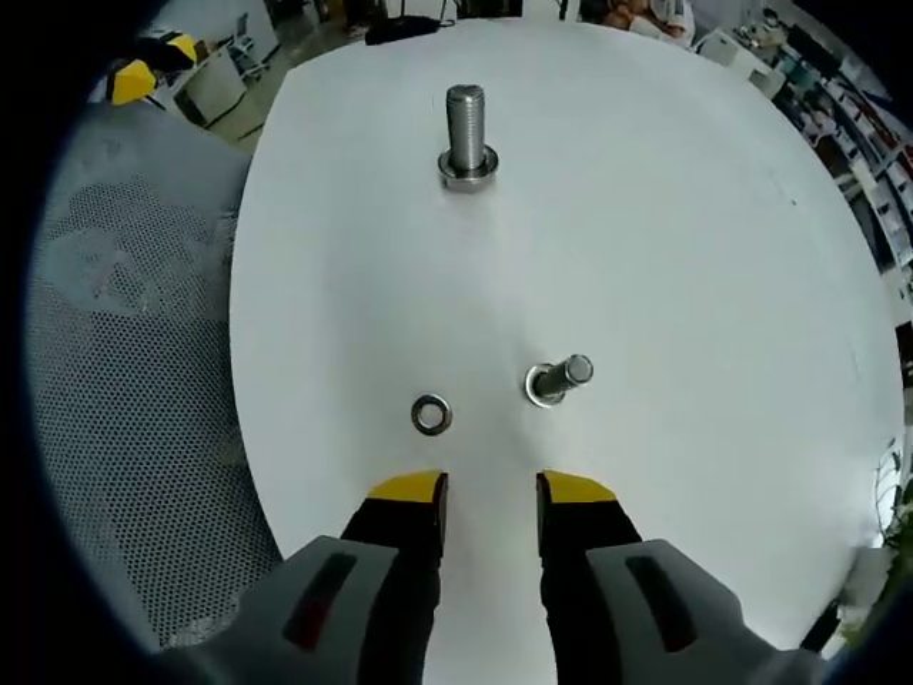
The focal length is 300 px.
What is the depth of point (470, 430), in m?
0.141
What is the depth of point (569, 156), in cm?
18.4
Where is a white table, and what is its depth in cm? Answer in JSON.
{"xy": [685, 214], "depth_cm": 17.3}
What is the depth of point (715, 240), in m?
0.168
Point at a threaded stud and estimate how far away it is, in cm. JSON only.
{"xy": [467, 136], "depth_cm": 13.4}
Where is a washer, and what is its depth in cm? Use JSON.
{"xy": [431, 414], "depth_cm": 14.3}
